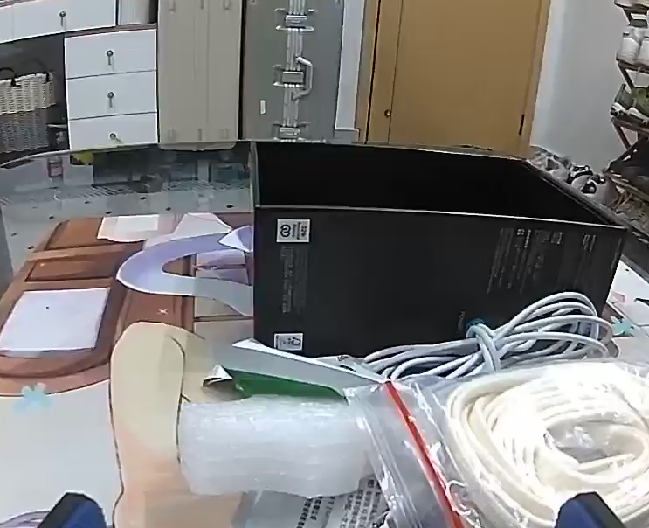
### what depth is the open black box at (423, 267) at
22.4cm from the camera.

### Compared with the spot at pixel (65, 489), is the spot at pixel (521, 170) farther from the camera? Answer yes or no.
yes

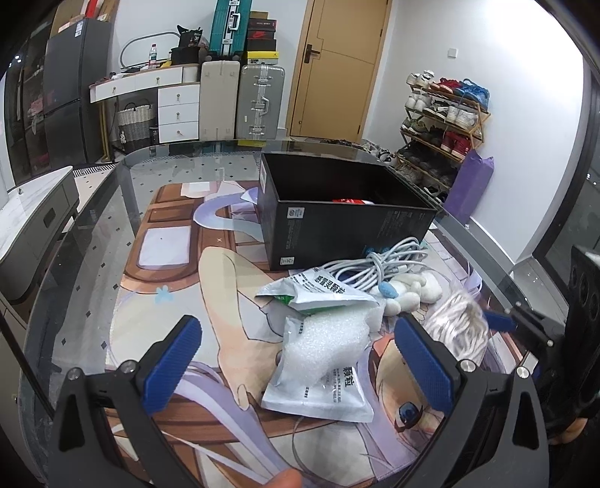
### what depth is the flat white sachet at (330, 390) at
12.7cm from the camera.

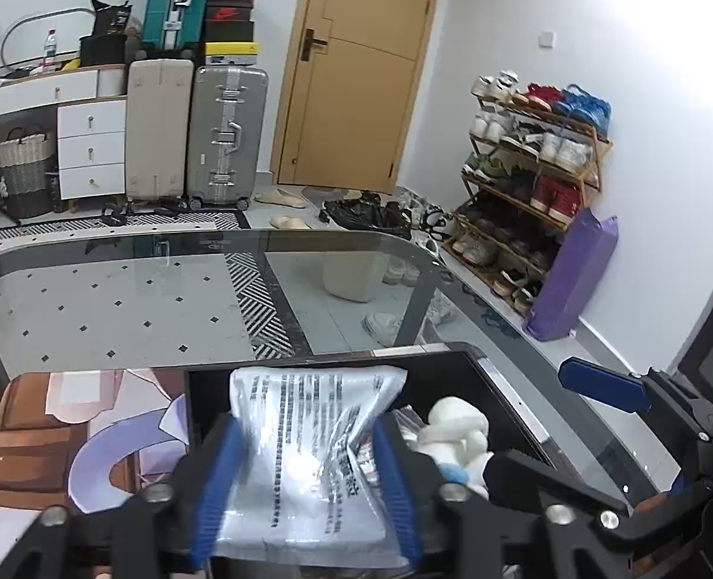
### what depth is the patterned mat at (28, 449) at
14.5cm from the camera.

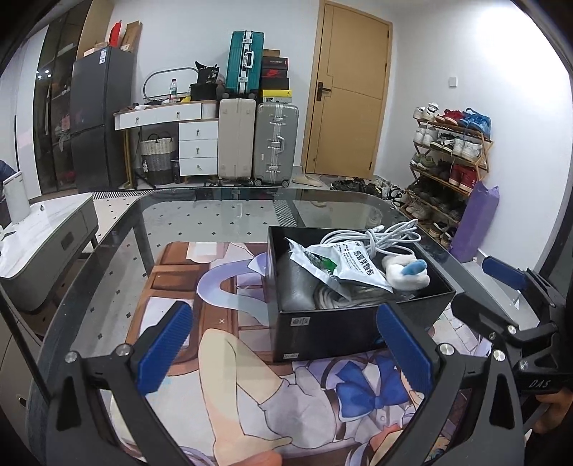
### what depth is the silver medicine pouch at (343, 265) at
17.6cm from the camera.

